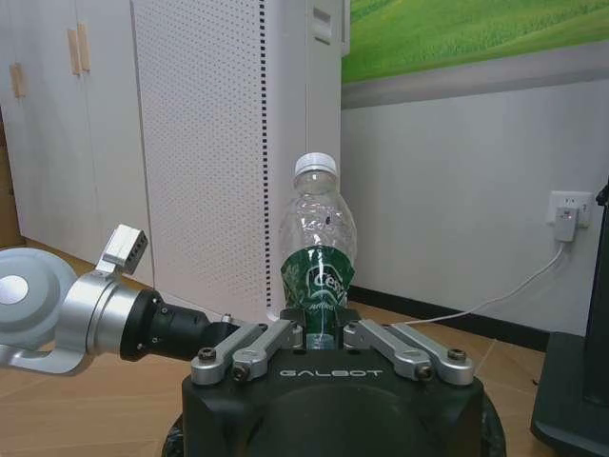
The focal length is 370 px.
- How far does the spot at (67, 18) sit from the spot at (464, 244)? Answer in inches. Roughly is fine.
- Measured point to point, the spot at (464, 244) and the spot at (67, 18) are 65 inches apart.
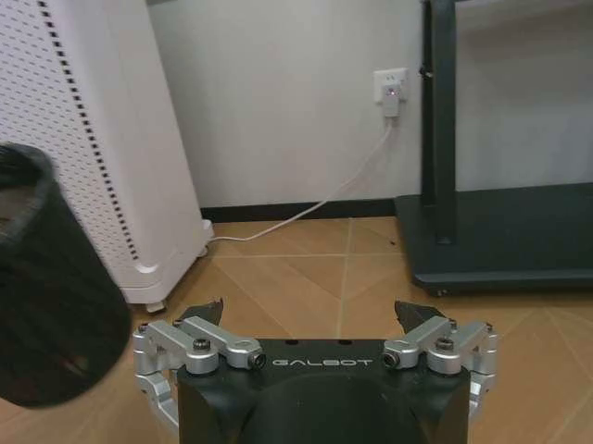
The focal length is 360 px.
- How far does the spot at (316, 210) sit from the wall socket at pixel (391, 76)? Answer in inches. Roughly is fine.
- Measured point to point, the wall socket at pixel (391, 76) and the spot at (316, 210) are 18 inches apart.
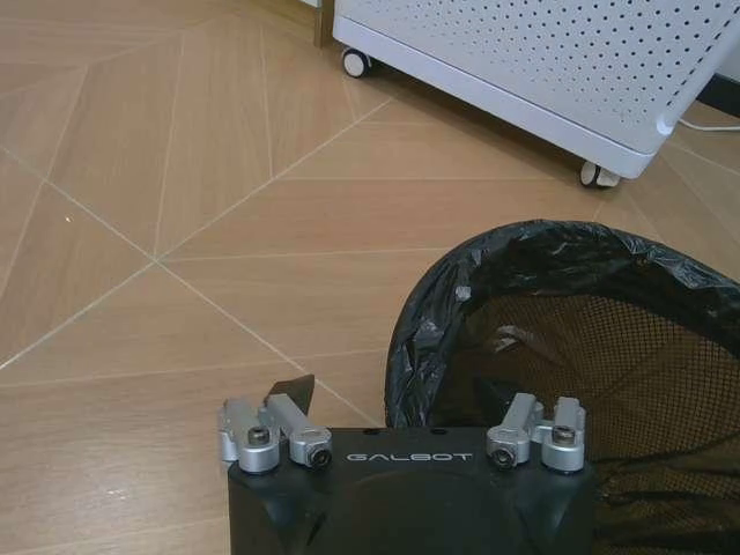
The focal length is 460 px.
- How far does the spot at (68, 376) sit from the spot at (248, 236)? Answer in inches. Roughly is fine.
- Measured point to point, the spot at (248, 236) and the spot at (68, 376) are 10 inches apart.
